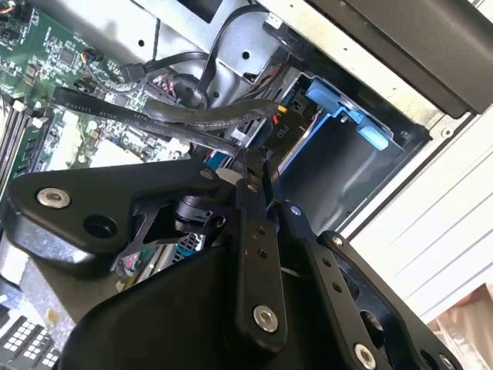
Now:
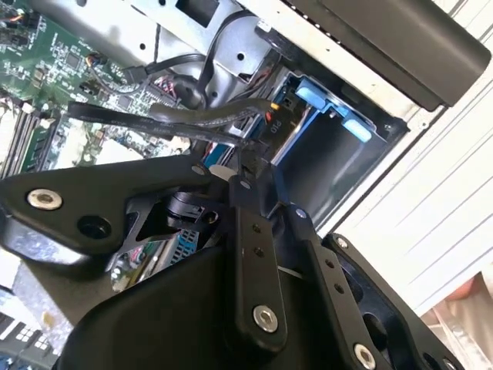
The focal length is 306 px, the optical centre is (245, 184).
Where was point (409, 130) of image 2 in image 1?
[431, 139]
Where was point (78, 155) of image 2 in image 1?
[72, 156]
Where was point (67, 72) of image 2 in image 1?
[61, 68]
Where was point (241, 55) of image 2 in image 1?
[246, 54]
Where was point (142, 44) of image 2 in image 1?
[140, 40]
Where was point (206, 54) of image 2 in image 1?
[208, 52]
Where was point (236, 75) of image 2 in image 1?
[240, 74]
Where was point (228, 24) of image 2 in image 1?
[233, 19]
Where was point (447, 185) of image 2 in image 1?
[456, 192]
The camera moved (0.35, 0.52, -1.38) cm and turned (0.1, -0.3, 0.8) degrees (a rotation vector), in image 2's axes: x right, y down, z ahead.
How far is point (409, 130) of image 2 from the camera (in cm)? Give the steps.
Same point in image 1: (431, 139)
Lens distortion: small
With the camera's turn undone = (431, 139) rotated by (-0.1, 0.3, -0.8) degrees = (433, 137)
Disparity in x = 433 − 409 = 24 px
Pixels from centre = 433 − 245 = 188 px
Depth = (focal length × move right − pixels from centre × move ahead) ÷ disparity = (306 × 0.35 − 188 × (-1.38)) ÷ 24 = (107.1 − (-259.44)) ÷ 24 = 366.54 ÷ 24 = 15.3 cm
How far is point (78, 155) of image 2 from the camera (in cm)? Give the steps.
Same point in image 1: (72, 156)
Lens distortion: small
With the camera's turn undone = (72, 156) rotated by (-0.1, 0.3, -0.8) degrees = (74, 159)
Disparity in x = 74 − 78 = -4 px, too small to triangulate
Estimated depth ≈ 32.9 cm
